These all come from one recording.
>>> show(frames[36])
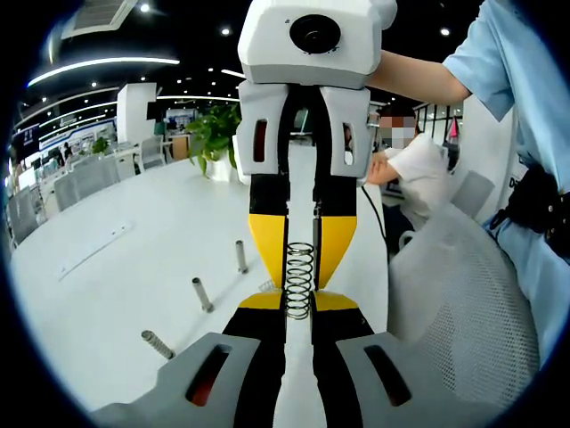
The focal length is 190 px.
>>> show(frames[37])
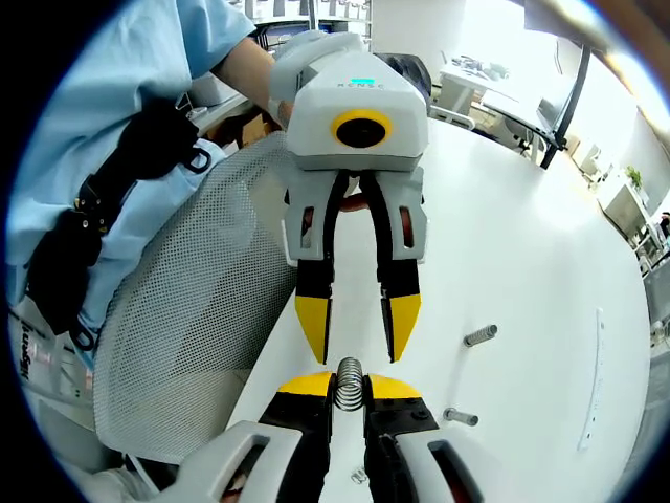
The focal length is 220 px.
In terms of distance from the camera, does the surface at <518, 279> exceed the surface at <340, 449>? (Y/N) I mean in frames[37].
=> Y
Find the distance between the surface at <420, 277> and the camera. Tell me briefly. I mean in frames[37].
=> It's 281 mm away.
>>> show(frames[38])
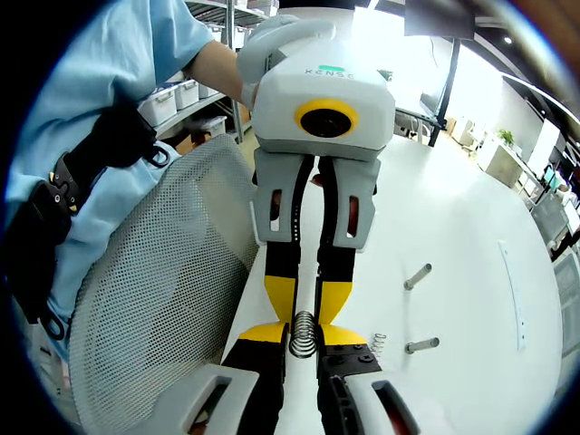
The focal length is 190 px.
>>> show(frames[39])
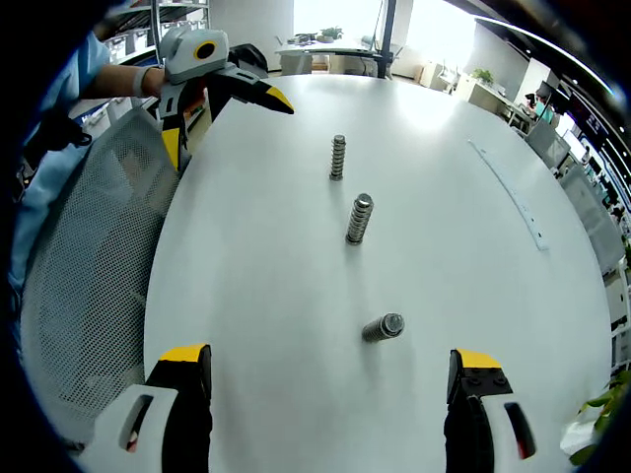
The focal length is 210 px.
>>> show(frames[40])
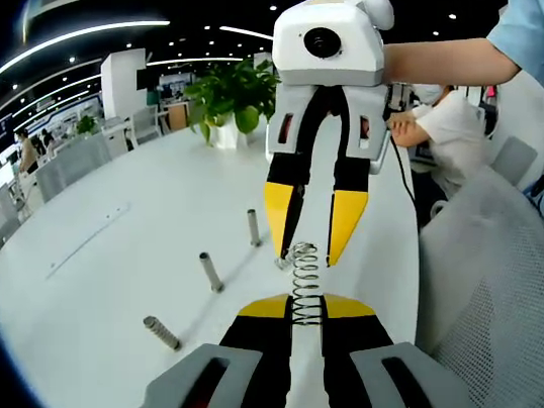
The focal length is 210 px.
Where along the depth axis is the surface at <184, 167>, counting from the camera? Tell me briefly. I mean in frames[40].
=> It's about 613 mm away.
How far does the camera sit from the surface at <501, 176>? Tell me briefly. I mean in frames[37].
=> Close to 396 mm.
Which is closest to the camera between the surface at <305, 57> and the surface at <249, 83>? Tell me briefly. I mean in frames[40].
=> Should be the surface at <305, 57>.
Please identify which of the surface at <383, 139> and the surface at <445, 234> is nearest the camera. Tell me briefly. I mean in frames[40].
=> The surface at <383, 139>.
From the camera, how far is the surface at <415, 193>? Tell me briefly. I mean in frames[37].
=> It's 134 mm away.
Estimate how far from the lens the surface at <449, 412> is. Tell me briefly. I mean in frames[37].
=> It's roughly 185 mm from the lens.
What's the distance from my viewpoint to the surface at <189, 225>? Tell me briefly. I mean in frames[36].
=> I'd say 400 mm.
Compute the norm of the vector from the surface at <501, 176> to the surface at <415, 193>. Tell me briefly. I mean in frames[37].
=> Somewhere around 448 mm.
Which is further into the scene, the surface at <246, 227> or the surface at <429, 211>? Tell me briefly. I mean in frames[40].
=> My answer is the surface at <429, 211>.
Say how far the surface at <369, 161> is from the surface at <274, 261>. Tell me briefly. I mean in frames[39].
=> I get 192 mm.
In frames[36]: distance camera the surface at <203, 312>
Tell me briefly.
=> That's 207 mm.
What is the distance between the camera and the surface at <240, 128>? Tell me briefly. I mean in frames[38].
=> It's 2193 mm away.
